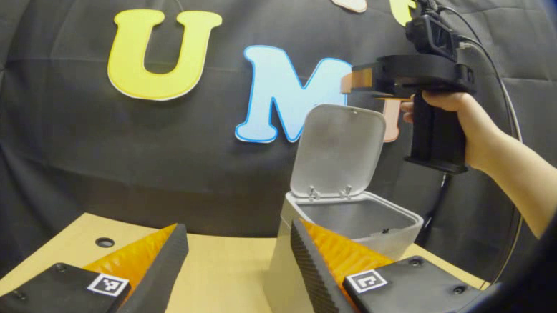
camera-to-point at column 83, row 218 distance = 55 cm.
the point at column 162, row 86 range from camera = 58 cm.
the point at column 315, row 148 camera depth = 46 cm.
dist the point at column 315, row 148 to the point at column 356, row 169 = 13 cm.
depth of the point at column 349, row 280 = 8 cm.
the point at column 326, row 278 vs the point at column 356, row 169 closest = The point at column 326, row 278.
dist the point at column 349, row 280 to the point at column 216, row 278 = 56 cm.
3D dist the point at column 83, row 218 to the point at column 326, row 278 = 85 cm.
